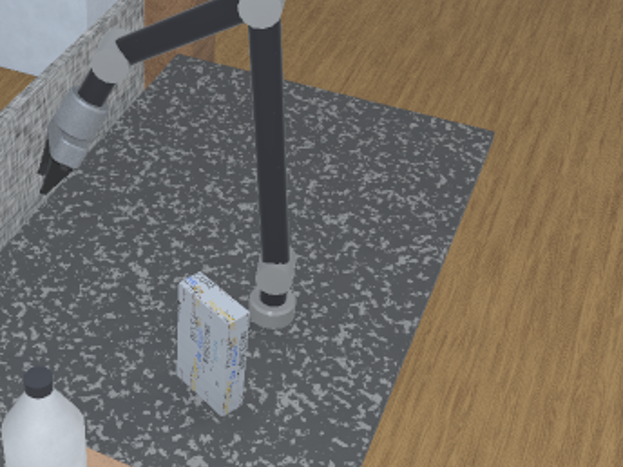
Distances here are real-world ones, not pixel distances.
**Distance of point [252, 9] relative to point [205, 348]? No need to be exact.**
I get 44cm.

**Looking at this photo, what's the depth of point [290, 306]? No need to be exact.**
Somewhere near 156cm.

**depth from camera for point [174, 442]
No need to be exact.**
139cm.

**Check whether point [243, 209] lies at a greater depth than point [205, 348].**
Yep

